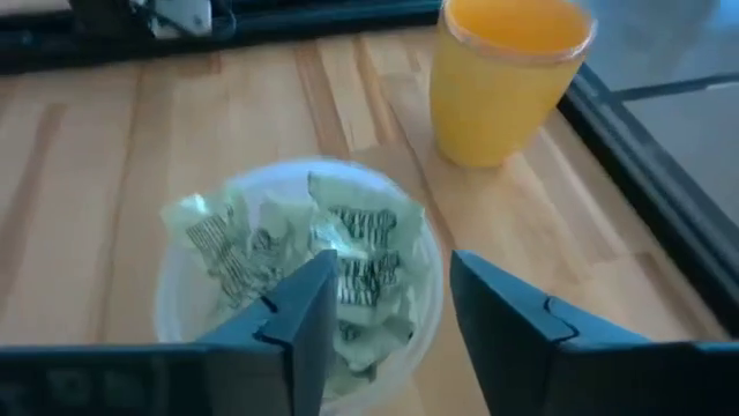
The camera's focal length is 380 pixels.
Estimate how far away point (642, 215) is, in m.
0.26
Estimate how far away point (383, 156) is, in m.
0.29
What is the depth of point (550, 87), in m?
0.21
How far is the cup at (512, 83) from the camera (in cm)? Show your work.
Actual size: about 8.0 cm
Opposite edges: (431, 83), (568, 83)
Size in the image = 568 - 431 = 137 px
Depth = focal length * actual size / size in the image = 380 * 8.0 / 137 = 22.2 cm
